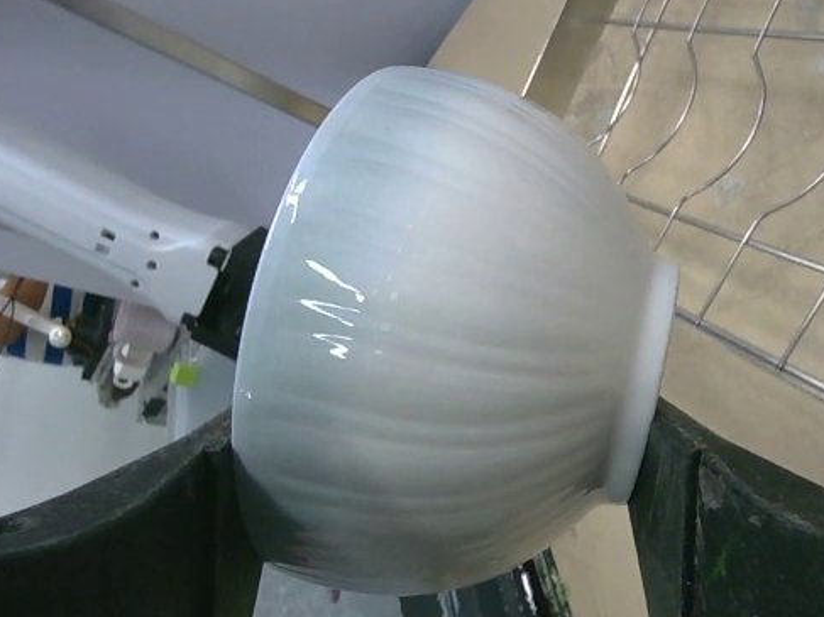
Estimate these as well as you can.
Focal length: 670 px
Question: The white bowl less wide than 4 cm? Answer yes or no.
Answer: No.

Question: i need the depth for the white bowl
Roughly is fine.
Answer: 10 cm.

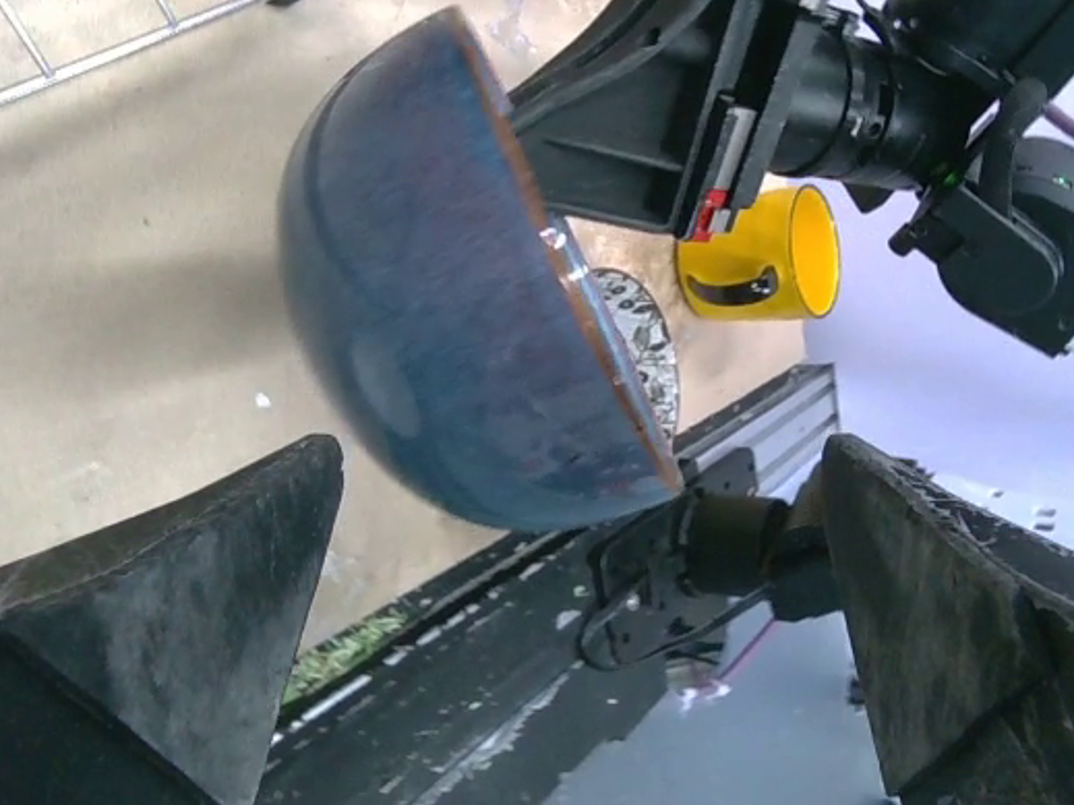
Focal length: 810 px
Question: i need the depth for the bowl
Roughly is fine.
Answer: 15 cm.

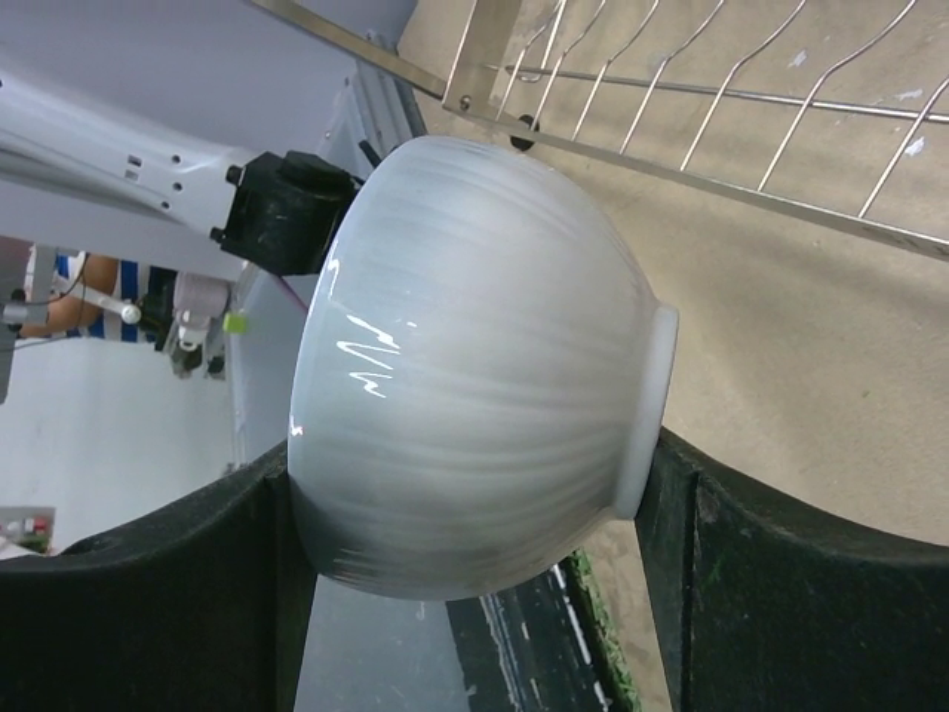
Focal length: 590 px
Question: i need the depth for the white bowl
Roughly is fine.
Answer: 10 cm.

